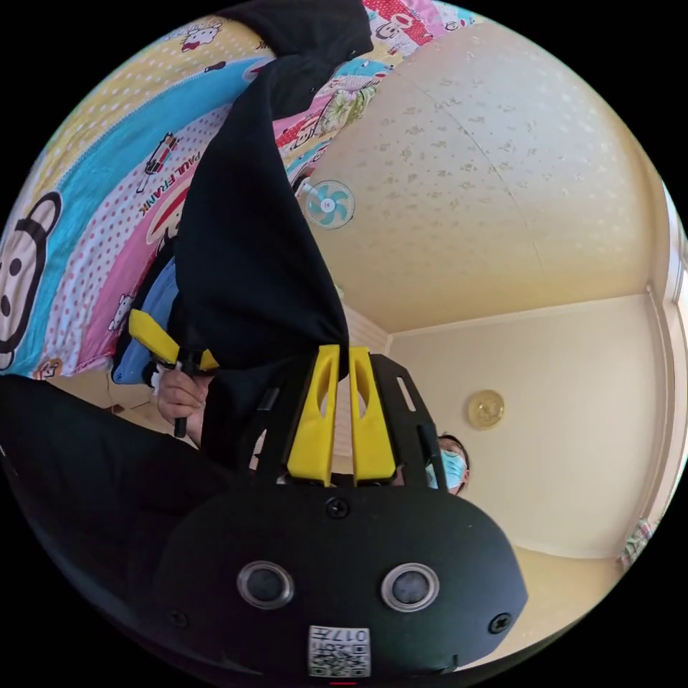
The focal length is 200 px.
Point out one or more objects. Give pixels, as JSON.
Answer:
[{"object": "cartoon bedsheet", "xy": [86, 215]}, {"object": "black pants", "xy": [244, 251]}, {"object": "round fitting", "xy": [486, 409]}, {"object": "small wall fan", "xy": [328, 204]}]

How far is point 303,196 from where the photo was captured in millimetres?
1465
